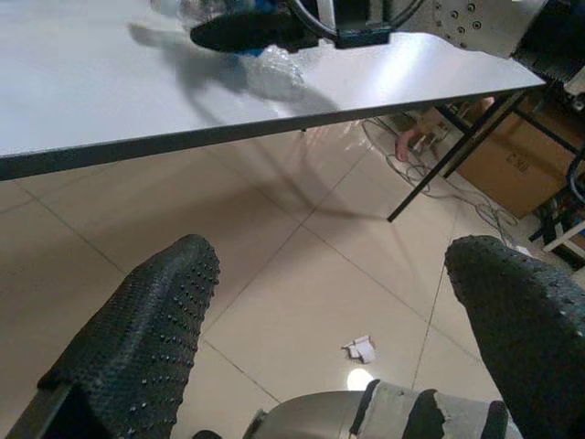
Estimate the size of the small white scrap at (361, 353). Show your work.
Actual size ≈ 7.1 cm
Edges: (354, 339), (367, 363)
Size in the image = √((367 − 354)² + (363 − 339)²) = 27 px
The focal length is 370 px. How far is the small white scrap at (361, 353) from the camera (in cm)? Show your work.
Distance = focal length × actual size / size in the image = 370 × 7.1 / 27 = 97.3 cm
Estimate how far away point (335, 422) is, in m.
0.362
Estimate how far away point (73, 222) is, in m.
0.884
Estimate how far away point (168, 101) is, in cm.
23.2
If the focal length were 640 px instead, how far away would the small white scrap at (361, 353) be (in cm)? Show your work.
Distance = focal length × actual size / size in the image = 640 × 7.1 / 27 = 168.3 cm
